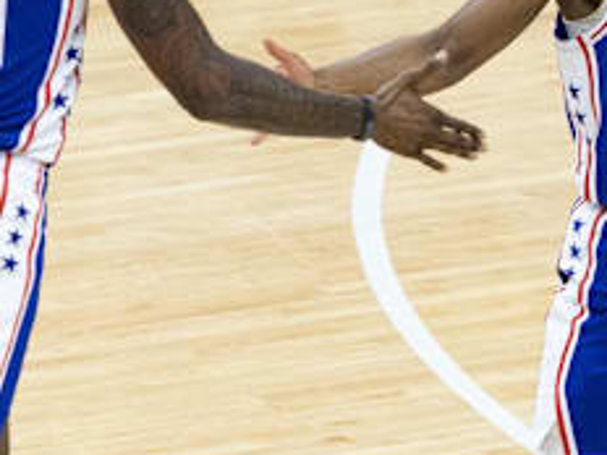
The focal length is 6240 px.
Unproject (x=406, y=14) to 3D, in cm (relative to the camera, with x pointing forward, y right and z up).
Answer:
(1971, 33, 67)

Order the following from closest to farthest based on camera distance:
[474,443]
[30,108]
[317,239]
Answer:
[30,108]
[474,443]
[317,239]

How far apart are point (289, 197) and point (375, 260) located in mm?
1068

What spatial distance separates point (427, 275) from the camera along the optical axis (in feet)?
52.7

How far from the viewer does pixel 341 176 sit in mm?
17656

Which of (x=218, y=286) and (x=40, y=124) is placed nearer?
(x=40, y=124)

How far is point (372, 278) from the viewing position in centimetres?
1602

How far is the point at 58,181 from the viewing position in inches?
692

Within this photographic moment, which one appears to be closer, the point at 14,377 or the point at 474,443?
the point at 14,377

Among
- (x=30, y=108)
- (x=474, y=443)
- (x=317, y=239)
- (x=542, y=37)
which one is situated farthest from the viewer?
(x=542, y=37)

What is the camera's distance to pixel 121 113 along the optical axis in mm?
18576

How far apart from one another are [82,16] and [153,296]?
5541 millimetres

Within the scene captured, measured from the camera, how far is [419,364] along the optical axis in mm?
14920

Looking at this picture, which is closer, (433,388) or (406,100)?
(406,100)

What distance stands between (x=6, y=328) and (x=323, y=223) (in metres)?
6.55

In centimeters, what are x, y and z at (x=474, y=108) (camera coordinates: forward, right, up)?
(1839, 51, 35)

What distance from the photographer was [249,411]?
14.5 metres

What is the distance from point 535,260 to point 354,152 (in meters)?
1.90

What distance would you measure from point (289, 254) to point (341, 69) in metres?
5.21

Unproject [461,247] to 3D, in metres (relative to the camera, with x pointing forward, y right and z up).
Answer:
(16.45, 0.42, -0.05)

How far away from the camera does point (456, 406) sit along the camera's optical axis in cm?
1444

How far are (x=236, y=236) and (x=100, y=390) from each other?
188cm

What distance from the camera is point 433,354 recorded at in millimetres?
15044
